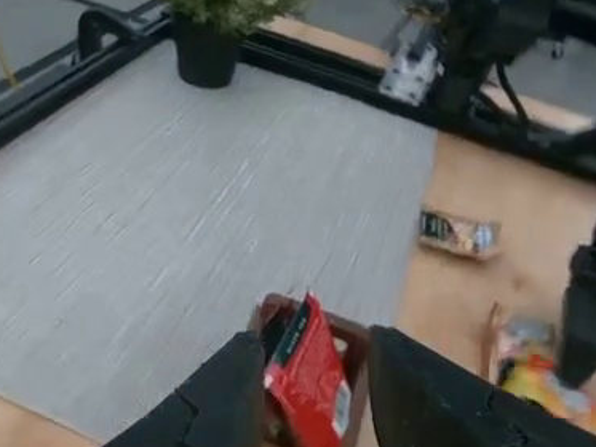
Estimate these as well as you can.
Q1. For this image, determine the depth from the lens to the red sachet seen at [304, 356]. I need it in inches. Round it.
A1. Roughly 10 inches.

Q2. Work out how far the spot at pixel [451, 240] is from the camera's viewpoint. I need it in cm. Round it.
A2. Roughly 47 centimeters.

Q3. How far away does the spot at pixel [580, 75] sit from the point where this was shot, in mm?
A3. Roughly 3220 millimeters.

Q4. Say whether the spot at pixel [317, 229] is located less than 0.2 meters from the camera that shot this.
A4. No.

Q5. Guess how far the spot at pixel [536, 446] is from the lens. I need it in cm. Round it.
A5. Roughly 6 centimeters.

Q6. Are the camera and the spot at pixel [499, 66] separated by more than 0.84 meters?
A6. No.

